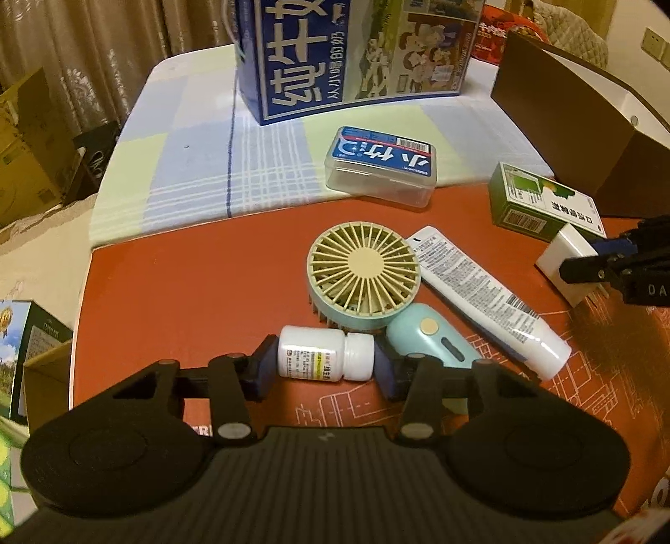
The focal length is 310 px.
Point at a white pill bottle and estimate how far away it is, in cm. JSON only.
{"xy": [308, 354], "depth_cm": 14.1}
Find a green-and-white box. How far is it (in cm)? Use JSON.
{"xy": [531, 204], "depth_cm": 20.8}
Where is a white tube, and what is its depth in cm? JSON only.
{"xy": [492, 306], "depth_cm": 17.2}
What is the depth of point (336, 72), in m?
0.271
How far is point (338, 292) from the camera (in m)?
0.158
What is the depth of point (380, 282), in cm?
16.0
